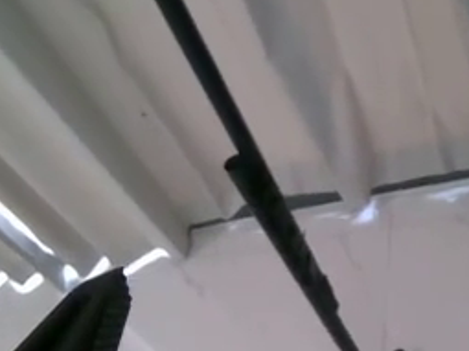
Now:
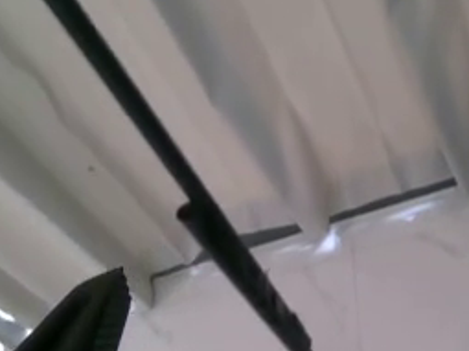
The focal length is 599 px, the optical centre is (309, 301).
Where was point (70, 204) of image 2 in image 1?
[119, 147]
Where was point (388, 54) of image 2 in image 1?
[452, 30]
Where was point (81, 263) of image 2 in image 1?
[122, 207]
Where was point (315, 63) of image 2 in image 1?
[376, 32]
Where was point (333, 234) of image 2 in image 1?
[373, 206]
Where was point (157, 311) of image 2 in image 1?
[191, 262]
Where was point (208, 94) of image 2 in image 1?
[266, 52]
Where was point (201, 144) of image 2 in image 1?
[253, 101]
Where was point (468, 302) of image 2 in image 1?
out of view
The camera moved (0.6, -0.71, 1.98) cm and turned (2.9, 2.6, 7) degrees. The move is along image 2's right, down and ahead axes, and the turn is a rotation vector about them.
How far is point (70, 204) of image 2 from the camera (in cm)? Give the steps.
Match in image 1: (119, 147)
Lens distortion: small
With the camera's turn undone = (119, 147) rotated by (-2.9, -2.6, -7) degrees = (75, 203)
Shift in x = 75 − 70 = 5 px, too small to triangulate
Estimated depth ≈ 146.8 cm
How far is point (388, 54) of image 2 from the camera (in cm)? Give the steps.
Match in image 1: (452, 30)
Lens distortion: small
With the camera's turn undone = (452, 30) rotated by (-2.9, -2.6, -7) degrees = (390, 55)
Shift in x = 390 − 388 = 2 px, too small to triangulate
Estimated depth ≈ 126.6 cm
